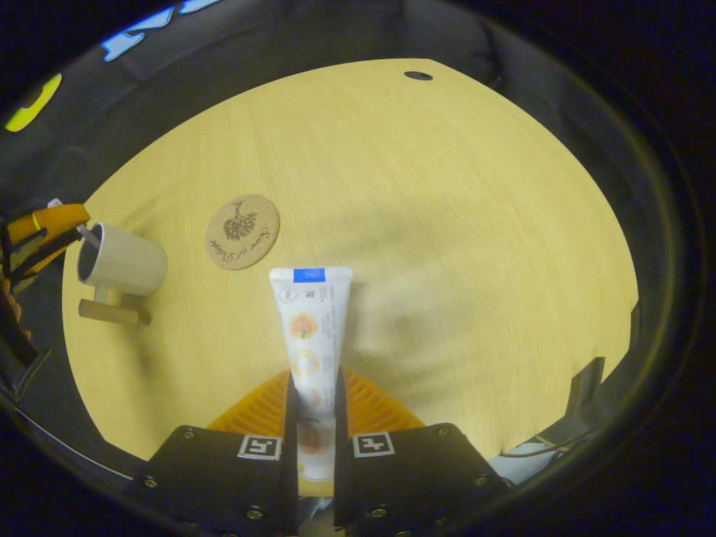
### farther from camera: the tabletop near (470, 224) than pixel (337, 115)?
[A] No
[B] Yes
A

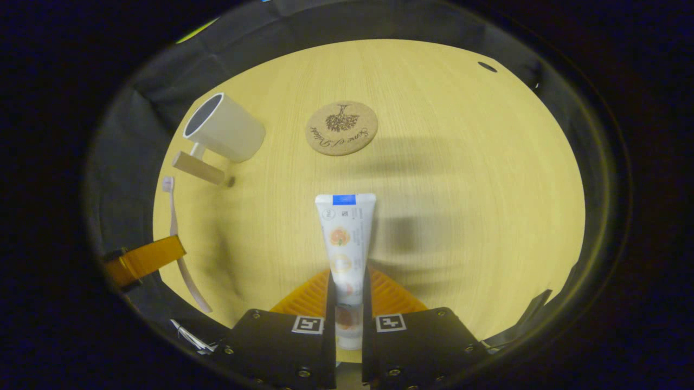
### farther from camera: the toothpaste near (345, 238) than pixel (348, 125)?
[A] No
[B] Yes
A

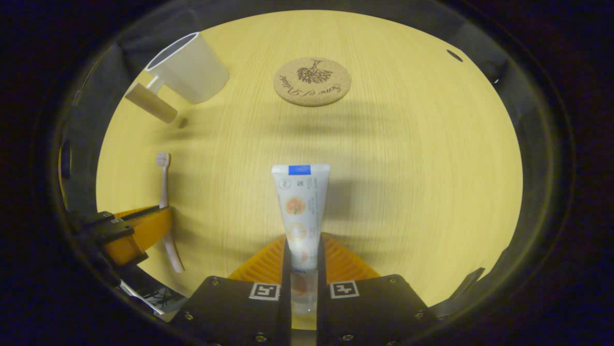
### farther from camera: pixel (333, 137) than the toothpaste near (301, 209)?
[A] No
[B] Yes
B

